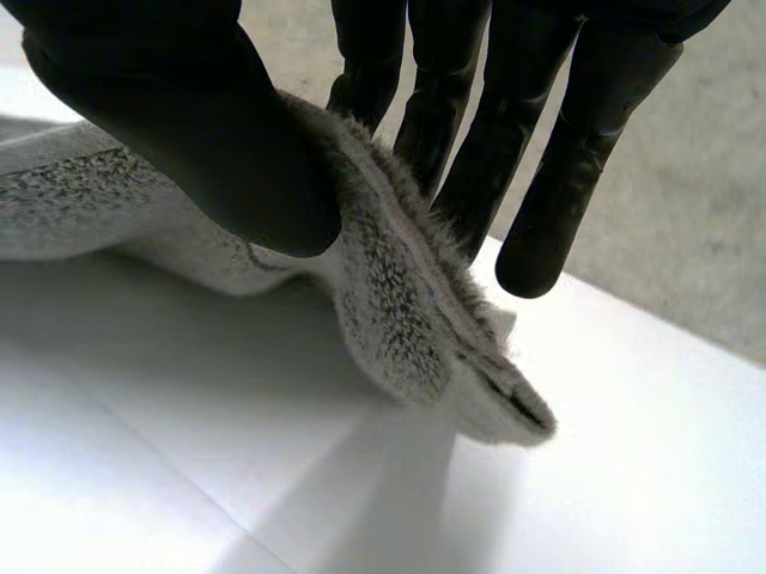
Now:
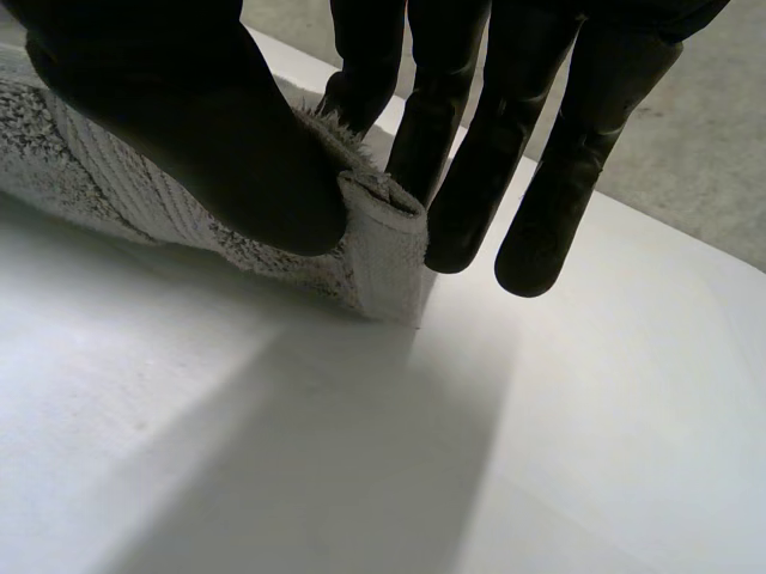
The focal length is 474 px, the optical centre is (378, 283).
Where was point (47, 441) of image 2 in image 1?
out of view
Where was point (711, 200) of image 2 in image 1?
out of view
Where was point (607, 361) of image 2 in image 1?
out of view
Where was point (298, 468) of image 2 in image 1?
out of view
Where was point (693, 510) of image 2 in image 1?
out of view
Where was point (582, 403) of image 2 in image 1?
out of view
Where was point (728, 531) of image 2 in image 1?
out of view
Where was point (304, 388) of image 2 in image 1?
out of view
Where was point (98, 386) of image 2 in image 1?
out of view
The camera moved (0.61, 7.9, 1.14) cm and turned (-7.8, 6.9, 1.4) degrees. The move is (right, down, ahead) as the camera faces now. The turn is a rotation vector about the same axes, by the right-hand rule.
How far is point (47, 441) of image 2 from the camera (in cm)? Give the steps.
In image 1: out of view, so can't triangulate
Estimated depth ~ 12.4 cm
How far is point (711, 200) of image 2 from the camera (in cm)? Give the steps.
In image 1: out of view, so can't triangulate
Estimated depth ~ 56.9 cm
